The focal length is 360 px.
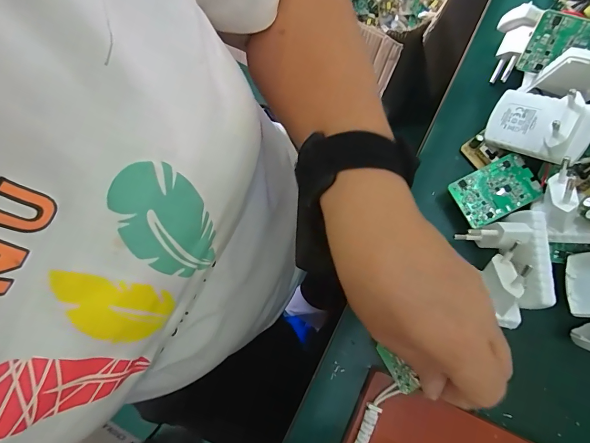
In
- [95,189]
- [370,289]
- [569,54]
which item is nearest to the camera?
[95,189]

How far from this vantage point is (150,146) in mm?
146

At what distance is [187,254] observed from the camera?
0.181 meters

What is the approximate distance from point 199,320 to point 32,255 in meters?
0.126

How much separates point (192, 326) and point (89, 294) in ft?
0.350

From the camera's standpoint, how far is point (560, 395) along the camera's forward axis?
22.3 cm

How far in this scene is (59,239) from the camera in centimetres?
14.5

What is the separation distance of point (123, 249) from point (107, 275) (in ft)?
0.041

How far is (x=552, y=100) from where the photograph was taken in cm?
22.5

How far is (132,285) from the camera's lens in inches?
6.31

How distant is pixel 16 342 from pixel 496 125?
290 mm

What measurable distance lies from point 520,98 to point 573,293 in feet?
0.437

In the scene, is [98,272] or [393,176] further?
[393,176]

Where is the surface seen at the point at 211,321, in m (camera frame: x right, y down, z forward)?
(-0.058, 0.071, 0.259)

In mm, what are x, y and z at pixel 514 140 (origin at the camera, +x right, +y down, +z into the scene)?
(150, -55, 234)

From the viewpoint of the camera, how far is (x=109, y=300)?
6.18 inches

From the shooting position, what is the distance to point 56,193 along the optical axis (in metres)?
0.139

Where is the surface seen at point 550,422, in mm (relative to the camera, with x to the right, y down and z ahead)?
(165, 129, 220)

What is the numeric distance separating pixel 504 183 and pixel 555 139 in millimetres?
41

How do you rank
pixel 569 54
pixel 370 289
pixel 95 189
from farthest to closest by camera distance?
pixel 569 54 → pixel 370 289 → pixel 95 189

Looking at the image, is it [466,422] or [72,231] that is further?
[466,422]

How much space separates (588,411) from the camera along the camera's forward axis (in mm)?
218

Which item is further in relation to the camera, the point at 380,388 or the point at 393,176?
the point at 380,388
